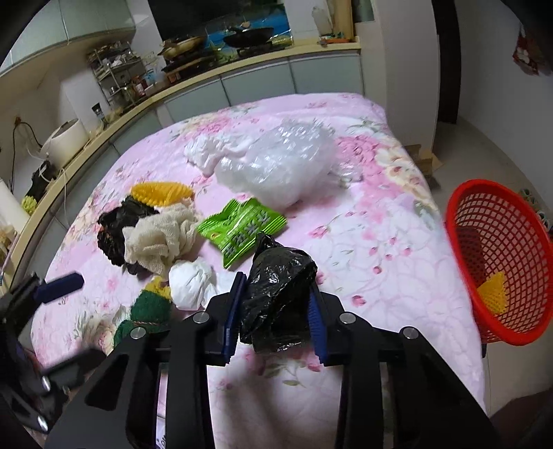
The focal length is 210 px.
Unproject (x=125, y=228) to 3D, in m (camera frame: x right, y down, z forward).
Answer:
(-0.126, 0.001, 0.148)

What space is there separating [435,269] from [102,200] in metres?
0.532

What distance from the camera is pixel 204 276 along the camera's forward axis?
149 millimetres

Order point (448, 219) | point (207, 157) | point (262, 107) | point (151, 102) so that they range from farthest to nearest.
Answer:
point (151, 102) → point (262, 107) → point (207, 157) → point (448, 219)

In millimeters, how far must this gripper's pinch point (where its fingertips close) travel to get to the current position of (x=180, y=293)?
70

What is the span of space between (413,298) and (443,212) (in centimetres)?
112.6

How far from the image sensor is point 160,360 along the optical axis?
6.2 cm

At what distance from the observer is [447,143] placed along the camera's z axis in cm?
122.0

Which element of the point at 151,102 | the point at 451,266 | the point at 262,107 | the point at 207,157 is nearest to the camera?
the point at 451,266

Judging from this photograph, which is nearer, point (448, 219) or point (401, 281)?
point (401, 281)

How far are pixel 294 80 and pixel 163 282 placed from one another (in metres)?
1.119

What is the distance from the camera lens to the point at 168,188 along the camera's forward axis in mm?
186

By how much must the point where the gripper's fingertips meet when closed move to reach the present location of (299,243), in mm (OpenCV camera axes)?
(18, -23, 35)

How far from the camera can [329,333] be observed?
73 mm

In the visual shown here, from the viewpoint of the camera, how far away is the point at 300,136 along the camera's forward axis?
15.2 centimetres

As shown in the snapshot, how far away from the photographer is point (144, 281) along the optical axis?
7.04 inches

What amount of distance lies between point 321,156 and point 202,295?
13.5 centimetres

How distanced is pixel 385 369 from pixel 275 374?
0.065 metres

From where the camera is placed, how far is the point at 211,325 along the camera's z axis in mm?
75

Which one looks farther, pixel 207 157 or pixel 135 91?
pixel 135 91

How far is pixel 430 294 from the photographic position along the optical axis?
0.106 meters

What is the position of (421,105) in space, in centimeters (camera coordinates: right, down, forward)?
(69.8, -57.6, 70.5)

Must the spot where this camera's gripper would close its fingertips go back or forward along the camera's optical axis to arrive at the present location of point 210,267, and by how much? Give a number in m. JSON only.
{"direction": "forward", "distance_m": 0.032}

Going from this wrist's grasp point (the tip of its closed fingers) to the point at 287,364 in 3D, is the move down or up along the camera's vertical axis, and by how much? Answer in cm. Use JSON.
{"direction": "down", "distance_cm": 4.5}

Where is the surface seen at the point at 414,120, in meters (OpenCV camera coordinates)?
(0.686, -0.518, 0.776)

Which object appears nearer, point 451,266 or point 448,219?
point 451,266

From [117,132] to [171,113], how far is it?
0.406 m
